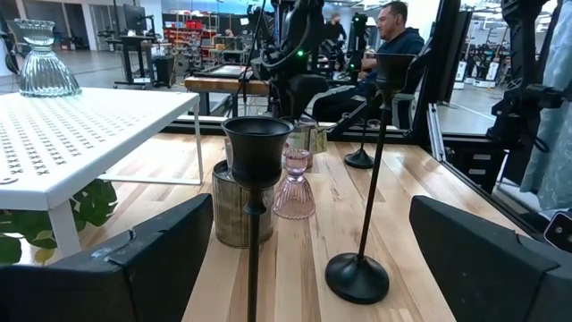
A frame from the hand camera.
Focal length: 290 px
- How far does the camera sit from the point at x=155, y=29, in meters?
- 3.386 meters
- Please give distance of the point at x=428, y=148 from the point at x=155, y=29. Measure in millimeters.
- 3632 millimeters
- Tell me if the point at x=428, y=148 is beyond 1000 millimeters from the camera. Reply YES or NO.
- NO
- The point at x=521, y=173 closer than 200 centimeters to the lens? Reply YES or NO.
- YES
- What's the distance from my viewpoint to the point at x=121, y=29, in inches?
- 135.5 inches
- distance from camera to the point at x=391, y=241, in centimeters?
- 38.3 centimeters
